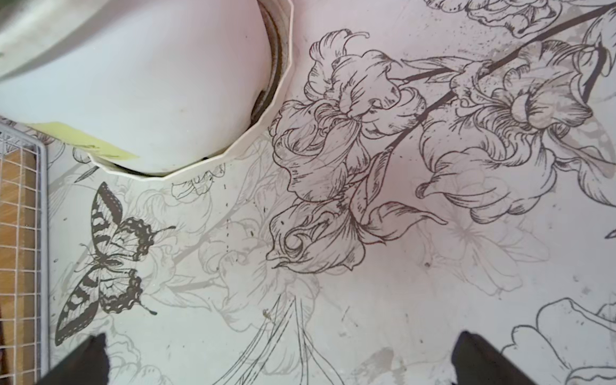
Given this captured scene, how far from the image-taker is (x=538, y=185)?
0.187m

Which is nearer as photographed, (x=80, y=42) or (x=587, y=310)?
(x=80, y=42)

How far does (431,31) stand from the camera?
0.709ft

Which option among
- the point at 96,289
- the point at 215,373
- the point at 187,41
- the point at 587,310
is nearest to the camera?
the point at 187,41

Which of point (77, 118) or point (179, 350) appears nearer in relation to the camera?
point (77, 118)

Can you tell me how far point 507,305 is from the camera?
178 millimetres

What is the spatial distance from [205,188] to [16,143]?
14.9 centimetres

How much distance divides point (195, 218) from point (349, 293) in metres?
0.098

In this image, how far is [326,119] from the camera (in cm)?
21.5

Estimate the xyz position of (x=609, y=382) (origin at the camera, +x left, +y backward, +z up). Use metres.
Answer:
(-0.123, -0.166, -0.071)

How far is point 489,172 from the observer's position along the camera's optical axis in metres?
0.193

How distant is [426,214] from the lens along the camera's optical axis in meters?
0.193

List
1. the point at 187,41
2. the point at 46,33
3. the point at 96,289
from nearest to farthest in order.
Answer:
the point at 46,33 < the point at 187,41 < the point at 96,289

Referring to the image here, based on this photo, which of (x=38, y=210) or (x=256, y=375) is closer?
(x=256, y=375)

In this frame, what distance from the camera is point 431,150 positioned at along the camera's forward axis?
0.200 meters

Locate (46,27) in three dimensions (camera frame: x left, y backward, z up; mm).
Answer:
(67, -83, 39)

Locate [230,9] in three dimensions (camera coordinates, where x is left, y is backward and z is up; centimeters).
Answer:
(3.4, -14.9, 7.5)

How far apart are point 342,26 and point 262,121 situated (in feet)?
0.263

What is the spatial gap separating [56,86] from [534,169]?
0.700ft

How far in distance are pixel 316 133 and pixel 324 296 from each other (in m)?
0.085

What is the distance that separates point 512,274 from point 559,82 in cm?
9.9

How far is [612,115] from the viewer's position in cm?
18.9

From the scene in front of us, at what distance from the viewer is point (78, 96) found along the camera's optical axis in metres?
0.122
